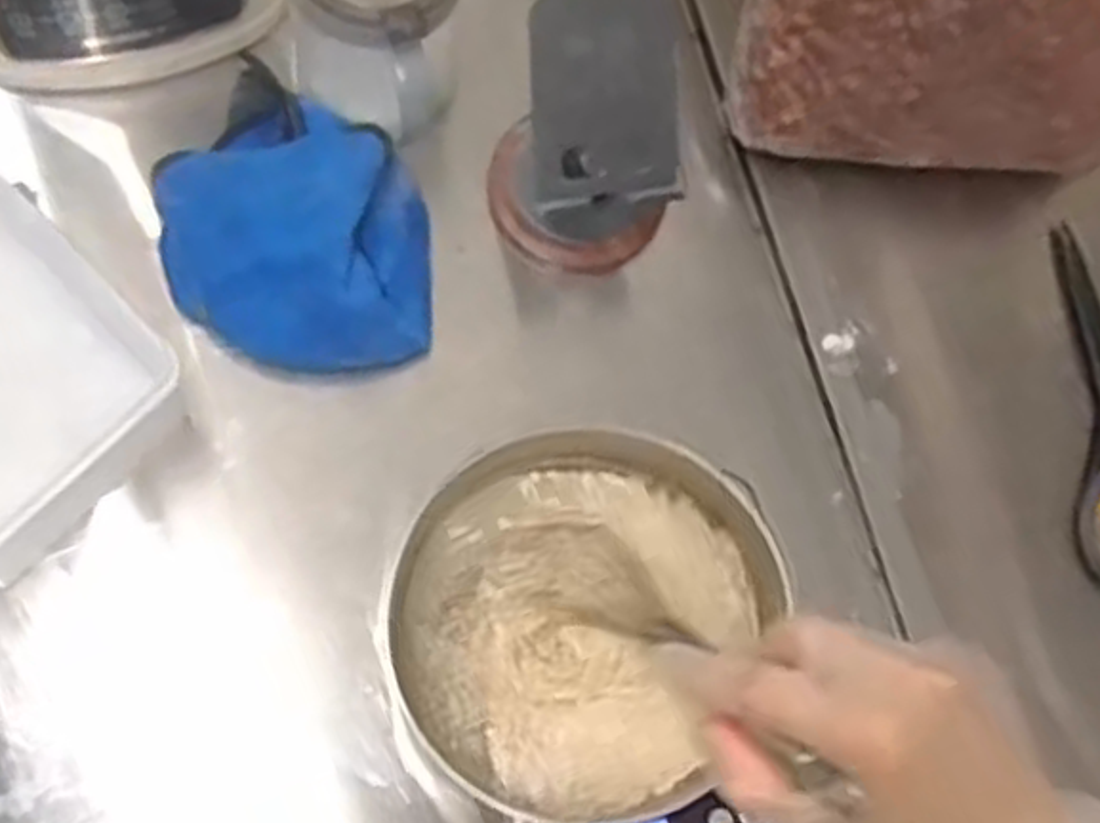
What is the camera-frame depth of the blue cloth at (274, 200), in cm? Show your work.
Edges: (264, 63), (264, 370)
Real size across the line of sight ≈ 14.9 cm
Size in pixels = 370 − 63 = 307 px
Focal length ≈ 1260 px
Depth = focal length × real size ÷ size in pixels = 1260 × 14.9 ÷ 307 = 61.2 cm
